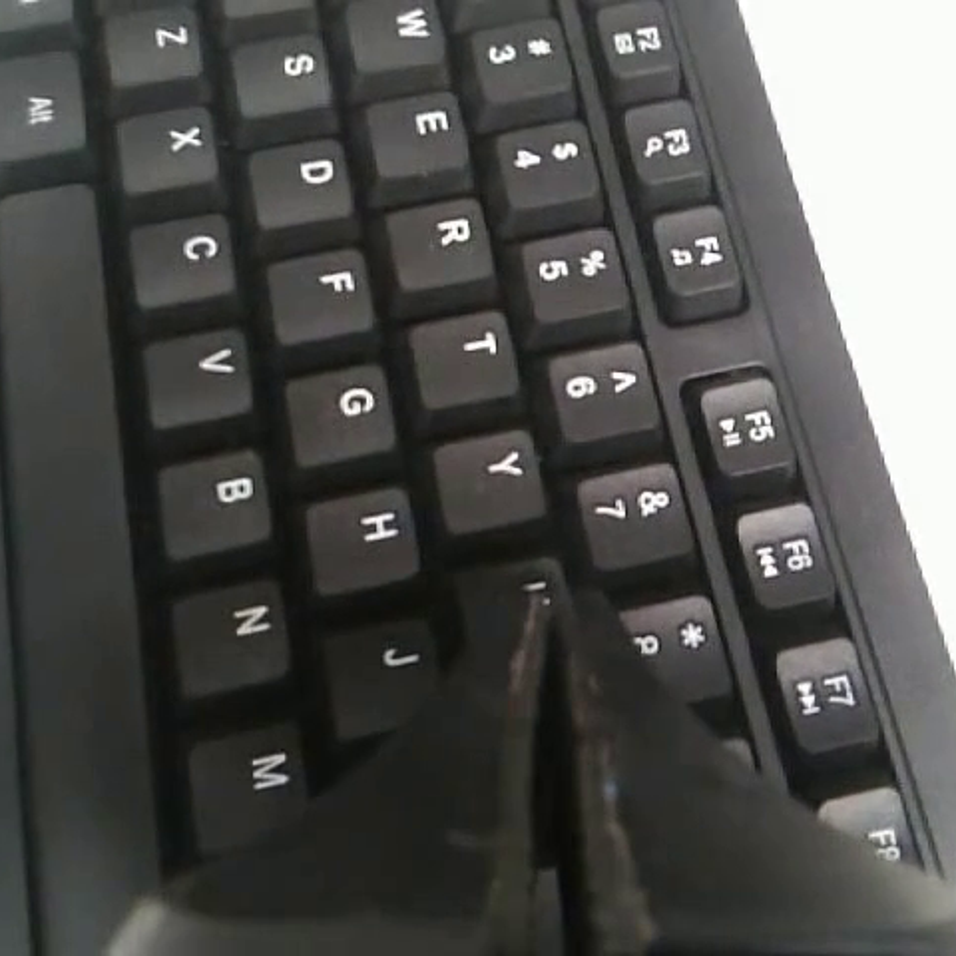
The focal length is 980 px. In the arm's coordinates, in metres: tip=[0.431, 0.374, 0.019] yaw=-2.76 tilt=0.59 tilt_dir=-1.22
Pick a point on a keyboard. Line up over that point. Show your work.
Keyboard: at (387, 303)
Going straight down, the gripper lands at: (545, 709)
Error right in the image ≈ -0.025 m
Error up in the image ≈ 0.059 m
Image right, in the arm's axes = (cos(yaw), sin(yaw)) = (cos(-2.76), sin(-2.76)) = (-0.928, -0.372)
Image up, in the arm's axes = (-sin(yaw), cos(yaw)) = (0.372, -0.928)
Move = error right · image right + error up · image up = -0.025 · (-0.928, -0.372) + 0.059 · (0.372, -0.928) = (0.045, -0.045) m
Target = tip + move = (0.431, 0.374) + (0.045, -0.045) = (0.476, 0.329) m
Distance to move = √(0.045² + (-0.045)²) = 0.064 m
Already lined up (within 0.02 m)? 0.064 ≥ 0.02, so no
